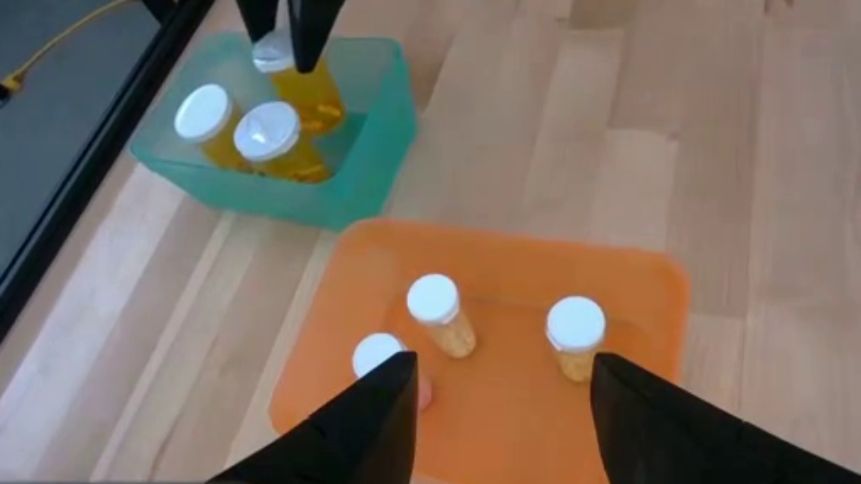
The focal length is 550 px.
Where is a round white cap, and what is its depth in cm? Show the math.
Location: (269, 127)
Opposite edges: (236, 141), (298, 120)
Size in pixels = sqrt((298 - 236)^2 + (141 - 120)^2) = 65 px
Actual size ≈ 4.5 cm
Depth = focal length * actual size / size in pixels = 550 * 4.5 / 65 = 38.1 cm
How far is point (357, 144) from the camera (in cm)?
34.7
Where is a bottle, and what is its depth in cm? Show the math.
Location: (285, 158)
Opposite edges: (252, 166), (303, 136)
Size in pixels = sqrt((303 - 252)^2 + (166 - 136)^2) = 59 px
Actual size ≈ 3.9 cm
Depth = focal length * actual size / size in pixels = 550 * 3.9 / 59 = 36.4 cm
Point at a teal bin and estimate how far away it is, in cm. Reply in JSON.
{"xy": [364, 149], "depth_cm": 35.6}
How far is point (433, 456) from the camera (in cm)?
31.1
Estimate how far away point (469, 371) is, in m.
0.33
